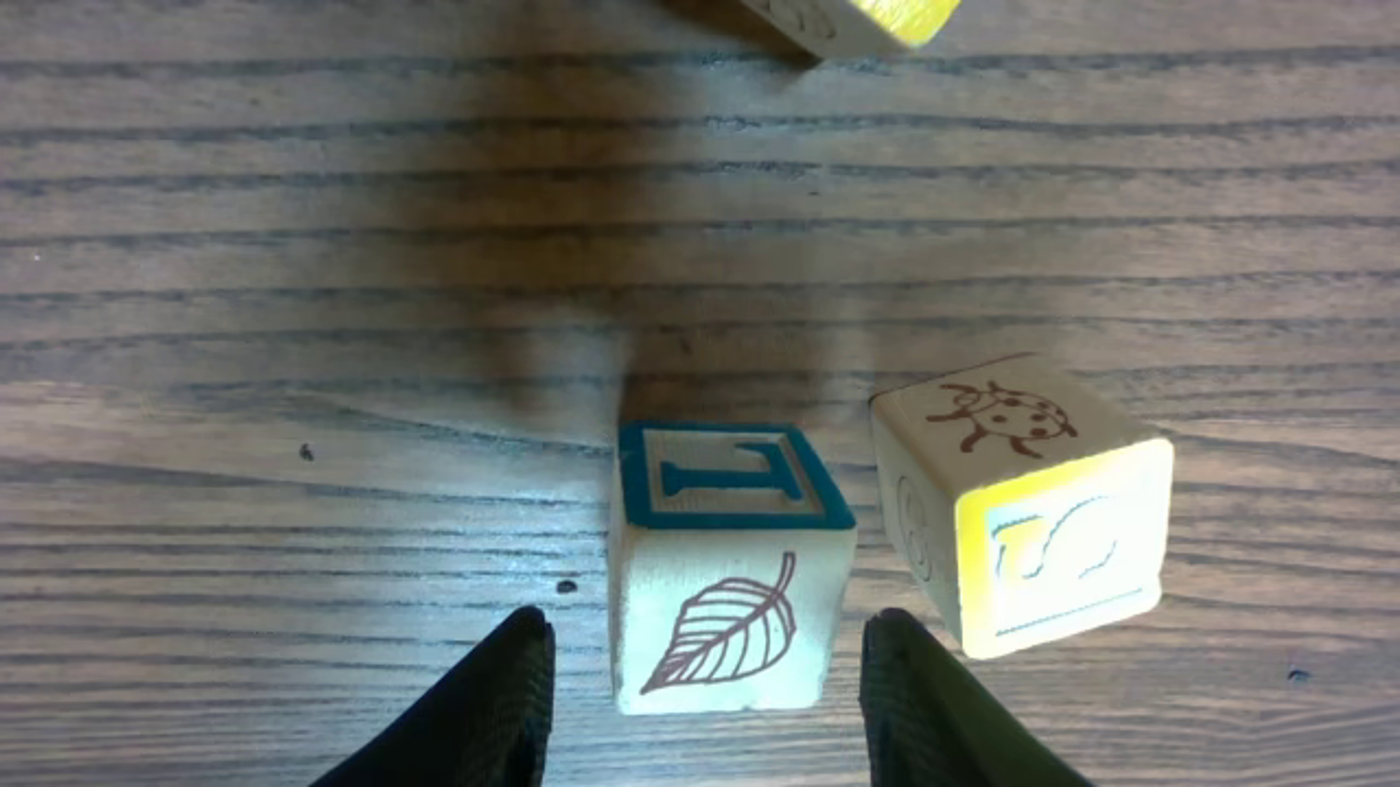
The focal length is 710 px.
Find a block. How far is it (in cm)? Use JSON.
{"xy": [731, 536], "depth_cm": 8.4}
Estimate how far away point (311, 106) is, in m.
0.088
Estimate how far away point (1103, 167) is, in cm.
10.5
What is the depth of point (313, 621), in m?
0.118
